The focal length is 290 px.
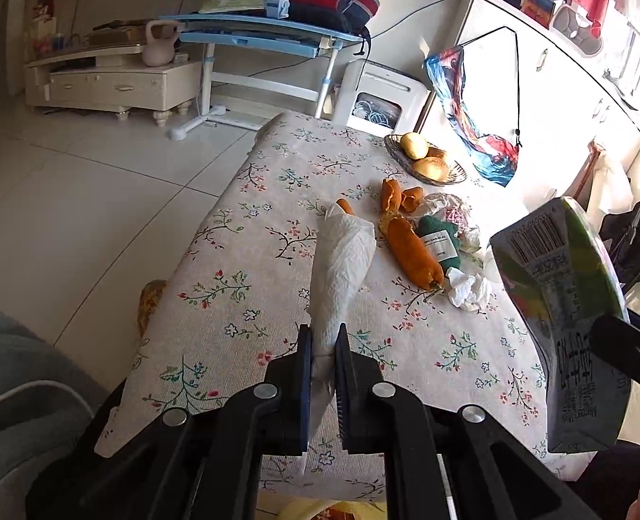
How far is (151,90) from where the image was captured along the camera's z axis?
1.053 metres

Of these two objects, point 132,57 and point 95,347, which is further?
point 132,57

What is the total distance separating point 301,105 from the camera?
130.9 centimetres

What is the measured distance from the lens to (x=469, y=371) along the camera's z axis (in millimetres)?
208

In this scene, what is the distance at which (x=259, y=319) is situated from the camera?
0.651 ft

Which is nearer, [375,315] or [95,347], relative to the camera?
[375,315]

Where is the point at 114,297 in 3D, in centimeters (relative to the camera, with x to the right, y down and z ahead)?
(-51.9, 9.5, 60.5)

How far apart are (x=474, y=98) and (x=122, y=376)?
4.867 ft

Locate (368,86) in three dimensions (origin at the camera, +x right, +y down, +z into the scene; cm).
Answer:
(20.4, -71.8, 105.8)

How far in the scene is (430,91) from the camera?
1.037m

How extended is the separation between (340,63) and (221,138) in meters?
0.637

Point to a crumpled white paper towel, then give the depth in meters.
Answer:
(343, 260), 0.120 meters

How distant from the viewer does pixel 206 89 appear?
1.204 metres

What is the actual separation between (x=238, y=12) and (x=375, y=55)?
676 millimetres

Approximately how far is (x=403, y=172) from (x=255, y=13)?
0.890 metres

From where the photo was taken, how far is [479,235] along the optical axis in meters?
0.315

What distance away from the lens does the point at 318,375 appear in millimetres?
103

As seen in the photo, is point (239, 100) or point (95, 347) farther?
point (239, 100)
